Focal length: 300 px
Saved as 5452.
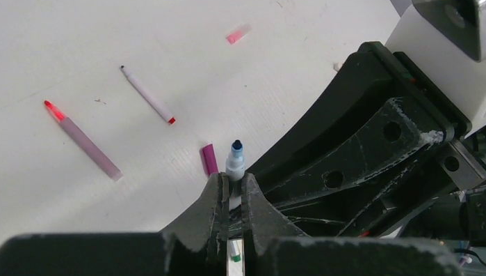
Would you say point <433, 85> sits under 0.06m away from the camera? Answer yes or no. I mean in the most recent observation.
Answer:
No
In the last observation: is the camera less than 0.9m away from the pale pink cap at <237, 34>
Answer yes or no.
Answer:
Yes
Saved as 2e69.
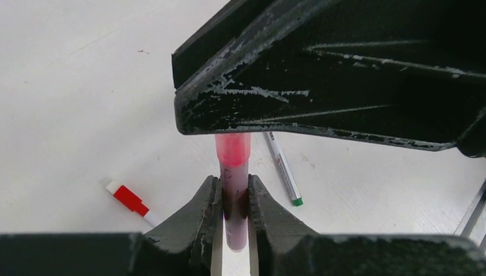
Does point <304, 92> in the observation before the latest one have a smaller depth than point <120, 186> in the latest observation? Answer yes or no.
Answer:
No
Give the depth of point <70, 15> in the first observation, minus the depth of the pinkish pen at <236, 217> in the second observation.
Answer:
0.204m
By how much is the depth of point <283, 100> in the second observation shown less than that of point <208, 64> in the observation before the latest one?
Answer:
0.314m
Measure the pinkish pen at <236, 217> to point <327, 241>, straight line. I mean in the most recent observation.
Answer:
0.098m
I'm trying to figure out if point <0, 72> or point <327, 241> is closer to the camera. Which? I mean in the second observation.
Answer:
Point <327, 241>
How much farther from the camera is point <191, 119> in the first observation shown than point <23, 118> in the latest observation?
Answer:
0.103m
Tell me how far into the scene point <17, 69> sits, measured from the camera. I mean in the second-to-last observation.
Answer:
0.297m
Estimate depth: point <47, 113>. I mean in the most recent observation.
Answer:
0.274m
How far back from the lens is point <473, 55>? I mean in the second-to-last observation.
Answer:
0.105m
